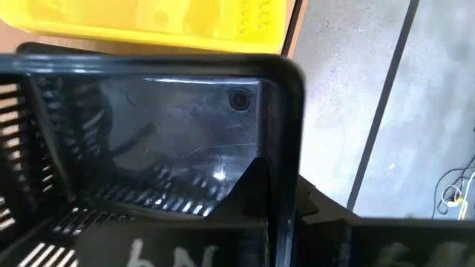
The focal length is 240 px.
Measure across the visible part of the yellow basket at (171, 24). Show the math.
True size ~ 15.1 cm
Opposite edges: (16, 26), (284, 26)
Size in the image = 284 - 16 = 268 px
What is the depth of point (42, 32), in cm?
12.5
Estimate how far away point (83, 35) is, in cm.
13.0
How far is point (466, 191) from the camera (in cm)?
202.7
